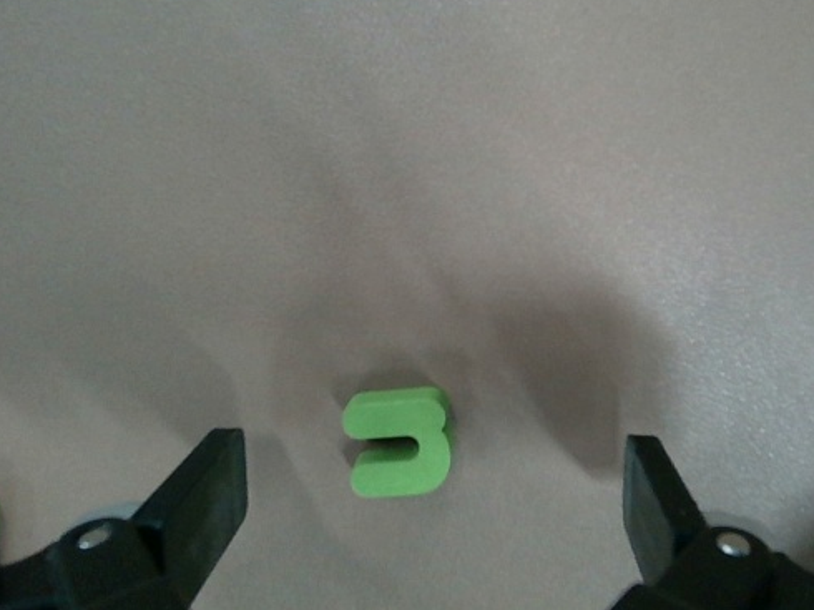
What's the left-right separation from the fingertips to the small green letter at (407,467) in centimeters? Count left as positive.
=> 0.6
